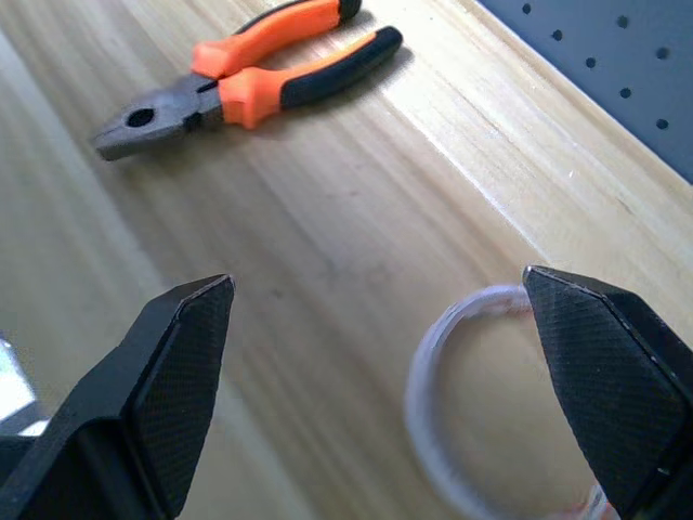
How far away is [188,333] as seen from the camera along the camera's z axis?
0.073 m

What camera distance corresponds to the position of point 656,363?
0.204 ft

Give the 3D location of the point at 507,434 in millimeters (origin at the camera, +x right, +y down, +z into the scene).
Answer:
(58, 63, 151)

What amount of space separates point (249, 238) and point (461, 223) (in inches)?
3.66

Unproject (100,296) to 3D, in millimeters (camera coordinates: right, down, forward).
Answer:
(-87, 14, 151)

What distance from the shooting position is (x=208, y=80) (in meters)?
0.193

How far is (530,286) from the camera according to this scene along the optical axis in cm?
10.2

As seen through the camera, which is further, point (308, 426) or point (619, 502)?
point (308, 426)

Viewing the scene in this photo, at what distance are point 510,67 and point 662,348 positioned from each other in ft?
0.746

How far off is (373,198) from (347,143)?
0.032 metres

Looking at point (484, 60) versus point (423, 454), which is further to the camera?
point (484, 60)

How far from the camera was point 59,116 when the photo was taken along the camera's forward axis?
0.602ft

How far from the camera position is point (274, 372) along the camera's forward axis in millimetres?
149

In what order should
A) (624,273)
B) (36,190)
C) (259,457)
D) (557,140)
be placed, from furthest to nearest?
(557,140), (624,273), (36,190), (259,457)

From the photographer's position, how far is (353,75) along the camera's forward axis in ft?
0.704

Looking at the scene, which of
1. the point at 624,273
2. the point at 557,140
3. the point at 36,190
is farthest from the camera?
the point at 557,140

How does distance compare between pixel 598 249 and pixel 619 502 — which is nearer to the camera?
pixel 619 502

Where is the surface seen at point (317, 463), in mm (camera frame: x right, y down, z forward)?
(-8, 67, 139)

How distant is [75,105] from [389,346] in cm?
17.1

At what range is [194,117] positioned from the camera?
0.605 feet

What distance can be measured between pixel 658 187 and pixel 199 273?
23.1 centimetres

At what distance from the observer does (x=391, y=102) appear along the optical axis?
22.1 cm

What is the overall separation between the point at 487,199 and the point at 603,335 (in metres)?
0.136
